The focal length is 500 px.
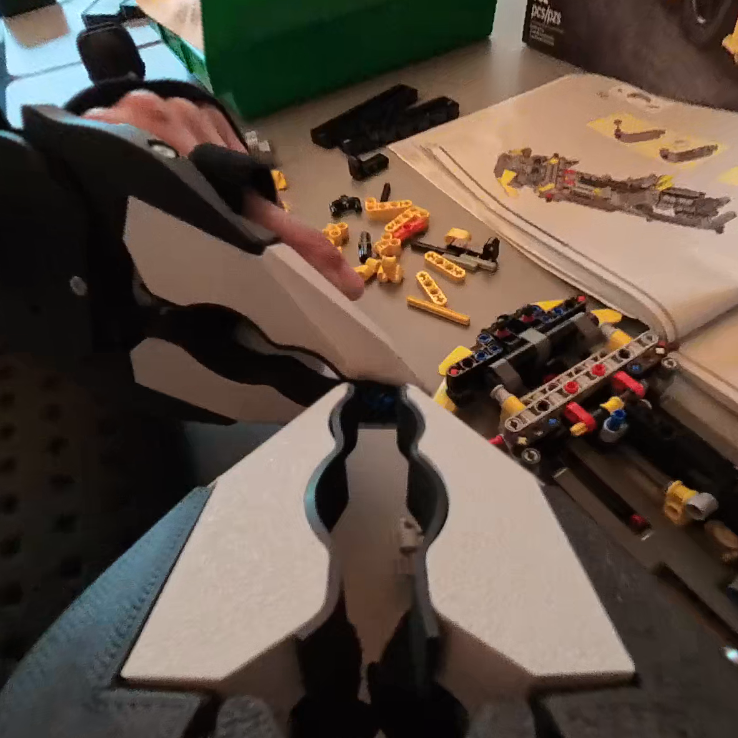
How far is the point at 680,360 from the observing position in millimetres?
250

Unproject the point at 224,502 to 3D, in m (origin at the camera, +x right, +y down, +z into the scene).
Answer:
(-0.026, 0.025, 0.090)

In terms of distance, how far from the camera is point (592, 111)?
426 mm

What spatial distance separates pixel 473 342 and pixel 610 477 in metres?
0.104

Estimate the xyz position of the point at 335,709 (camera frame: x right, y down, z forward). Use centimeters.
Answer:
(-1.2, 12.3, 16.3)

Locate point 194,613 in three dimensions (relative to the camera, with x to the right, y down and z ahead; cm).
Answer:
(-2.5, 3.5, 6.7)

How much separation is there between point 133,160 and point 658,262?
0.260 m

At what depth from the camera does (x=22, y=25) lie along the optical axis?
70.7 centimetres

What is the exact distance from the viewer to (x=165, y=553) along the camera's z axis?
0.256 ft

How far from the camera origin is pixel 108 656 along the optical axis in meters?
0.062

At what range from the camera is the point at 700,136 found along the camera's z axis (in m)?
0.371

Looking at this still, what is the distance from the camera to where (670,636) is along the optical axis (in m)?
0.062

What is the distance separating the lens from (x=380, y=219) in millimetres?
362

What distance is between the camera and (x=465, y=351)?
0.836 feet
